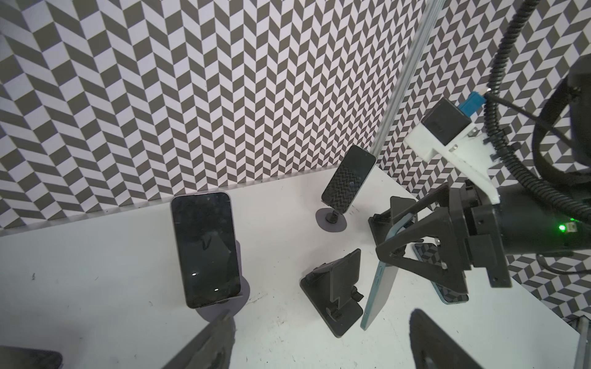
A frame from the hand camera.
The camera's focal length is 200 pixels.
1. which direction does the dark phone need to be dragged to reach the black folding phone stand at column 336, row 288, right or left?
right
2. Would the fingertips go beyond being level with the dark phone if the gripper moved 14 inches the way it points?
Yes
